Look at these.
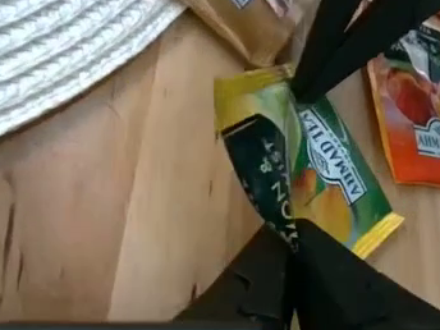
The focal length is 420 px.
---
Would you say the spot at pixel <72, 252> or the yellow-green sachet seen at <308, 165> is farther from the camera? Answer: The yellow-green sachet seen at <308, 165>.
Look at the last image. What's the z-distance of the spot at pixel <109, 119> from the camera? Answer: About 10.4 centimetres.
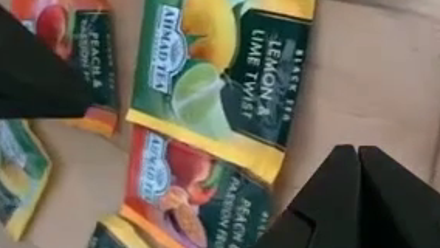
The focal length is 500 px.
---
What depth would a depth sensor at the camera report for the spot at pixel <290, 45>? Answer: About 15.8 centimetres.
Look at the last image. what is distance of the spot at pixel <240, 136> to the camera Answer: About 17.7 centimetres.
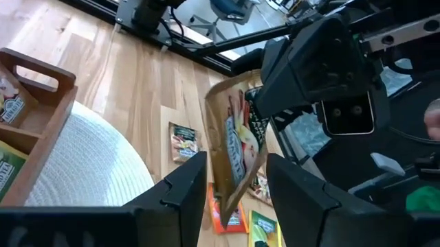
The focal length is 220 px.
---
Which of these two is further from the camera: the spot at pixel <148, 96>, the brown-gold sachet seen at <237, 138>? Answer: The spot at pixel <148, 96>.
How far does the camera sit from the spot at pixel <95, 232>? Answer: About 3.5 centimetres.
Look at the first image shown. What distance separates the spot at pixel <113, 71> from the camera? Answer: About 10.8 centimetres.
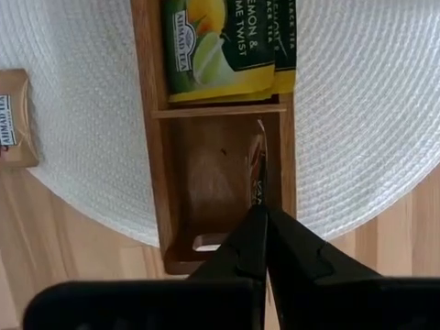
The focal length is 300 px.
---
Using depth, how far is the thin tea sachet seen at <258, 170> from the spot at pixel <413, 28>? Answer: About 14.5 centimetres.
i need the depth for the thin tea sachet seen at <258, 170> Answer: About 15.4 centimetres.
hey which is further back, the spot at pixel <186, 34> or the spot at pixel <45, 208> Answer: The spot at pixel <45, 208>.
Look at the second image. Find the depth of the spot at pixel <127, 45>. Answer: About 21.8 centimetres.
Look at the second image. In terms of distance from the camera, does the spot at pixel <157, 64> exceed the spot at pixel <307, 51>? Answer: Yes.
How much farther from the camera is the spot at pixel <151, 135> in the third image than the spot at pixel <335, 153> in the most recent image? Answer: 15.1 centimetres.
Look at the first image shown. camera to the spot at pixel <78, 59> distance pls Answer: About 10.3 centimetres.
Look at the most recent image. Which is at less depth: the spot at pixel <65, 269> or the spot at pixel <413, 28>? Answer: The spot at pixel <413, 28>.
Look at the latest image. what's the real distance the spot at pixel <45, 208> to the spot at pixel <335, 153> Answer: About 21.0 centimetres.
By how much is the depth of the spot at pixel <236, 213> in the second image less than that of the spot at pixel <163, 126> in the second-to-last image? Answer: 19.2 centimetres.
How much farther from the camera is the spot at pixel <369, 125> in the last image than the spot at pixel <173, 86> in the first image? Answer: 8.3 centimetres.
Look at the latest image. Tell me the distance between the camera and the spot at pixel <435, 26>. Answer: About 18.4 centimetres.
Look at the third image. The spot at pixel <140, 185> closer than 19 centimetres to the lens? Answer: No.
